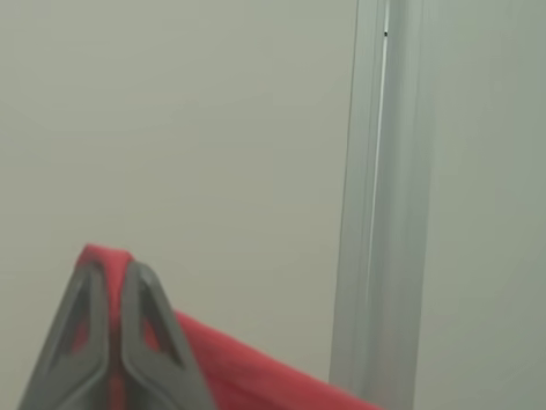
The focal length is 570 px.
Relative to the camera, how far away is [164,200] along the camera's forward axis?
0.344 meters

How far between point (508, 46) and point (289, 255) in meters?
0.268

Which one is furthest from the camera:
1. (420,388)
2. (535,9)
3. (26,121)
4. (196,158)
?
(535,9)

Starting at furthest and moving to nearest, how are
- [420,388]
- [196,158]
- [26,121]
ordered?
[420,388]
[196,158]
[26,121]

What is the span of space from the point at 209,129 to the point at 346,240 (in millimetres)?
121

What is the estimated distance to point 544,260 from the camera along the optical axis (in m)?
0.496

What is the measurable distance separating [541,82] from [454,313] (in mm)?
216

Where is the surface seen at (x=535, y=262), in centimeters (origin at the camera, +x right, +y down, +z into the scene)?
(19.1, 4.3, 49.0)

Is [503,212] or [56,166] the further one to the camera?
[503,212]

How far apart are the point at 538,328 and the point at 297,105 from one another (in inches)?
9.77

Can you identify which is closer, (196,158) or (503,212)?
(196,158)

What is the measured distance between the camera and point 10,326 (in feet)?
0.967

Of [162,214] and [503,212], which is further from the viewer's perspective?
[503,212]

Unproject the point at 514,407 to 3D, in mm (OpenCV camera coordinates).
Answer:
(168, 145, 462)

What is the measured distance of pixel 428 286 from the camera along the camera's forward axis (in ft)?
1.421

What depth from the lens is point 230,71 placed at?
1.205 feet

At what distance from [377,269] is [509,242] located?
120mm

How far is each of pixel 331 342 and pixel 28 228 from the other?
0.691 ft

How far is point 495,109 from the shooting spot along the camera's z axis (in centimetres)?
49.4

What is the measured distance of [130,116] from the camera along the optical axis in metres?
0.335

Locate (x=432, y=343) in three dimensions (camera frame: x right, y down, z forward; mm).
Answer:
(105, 95, 431)

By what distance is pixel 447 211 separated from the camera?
451 millimetres

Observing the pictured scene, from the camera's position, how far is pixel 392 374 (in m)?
0.418
